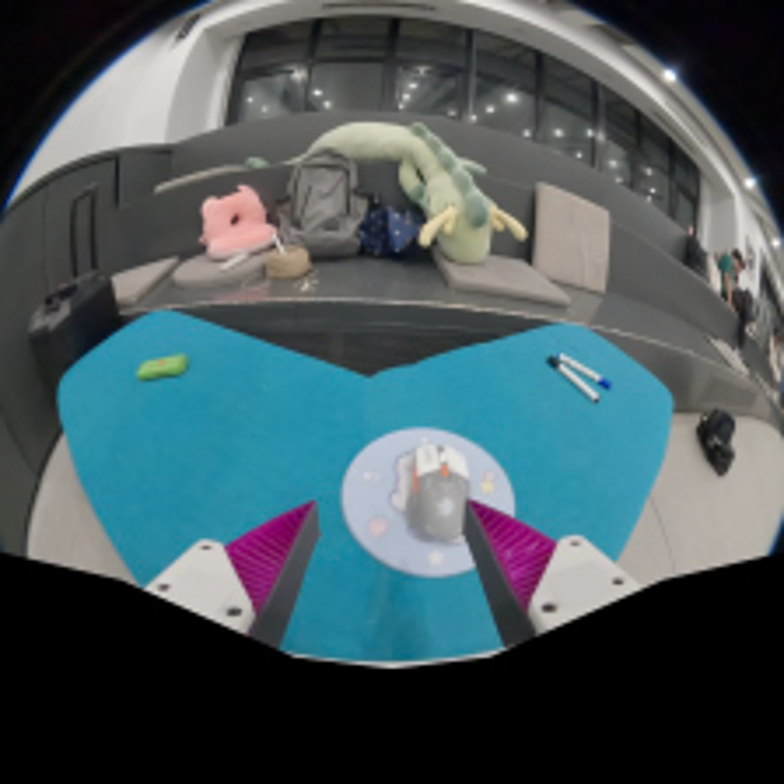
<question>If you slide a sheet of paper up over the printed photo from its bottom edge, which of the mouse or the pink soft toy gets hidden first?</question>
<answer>The mouse</answer>
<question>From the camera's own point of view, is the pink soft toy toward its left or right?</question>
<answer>Left</answer>
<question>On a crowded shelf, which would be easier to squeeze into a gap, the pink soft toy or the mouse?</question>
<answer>The mouse</answer>
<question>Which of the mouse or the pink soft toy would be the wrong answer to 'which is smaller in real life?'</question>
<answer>The pink soft toy</answer>
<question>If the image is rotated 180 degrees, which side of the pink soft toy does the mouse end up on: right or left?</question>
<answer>Left</answer>
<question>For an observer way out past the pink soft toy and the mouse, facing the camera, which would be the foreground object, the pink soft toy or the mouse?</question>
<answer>The pink soft toy</answer>
